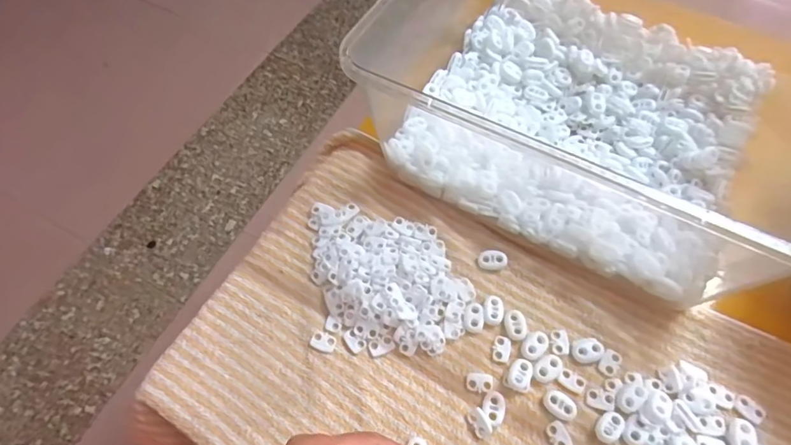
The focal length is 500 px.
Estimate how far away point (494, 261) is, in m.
0.384
